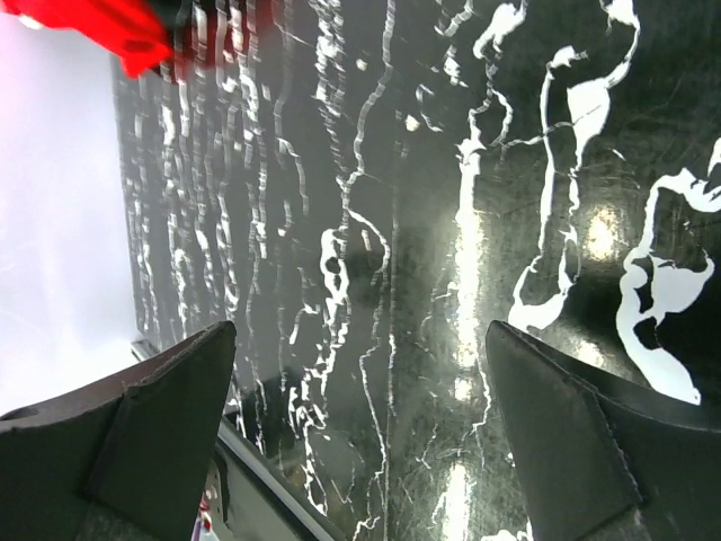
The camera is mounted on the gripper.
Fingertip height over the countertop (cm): 6.1
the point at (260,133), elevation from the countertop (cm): 0.0
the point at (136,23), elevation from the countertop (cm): 3.3
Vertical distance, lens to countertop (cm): 15.1
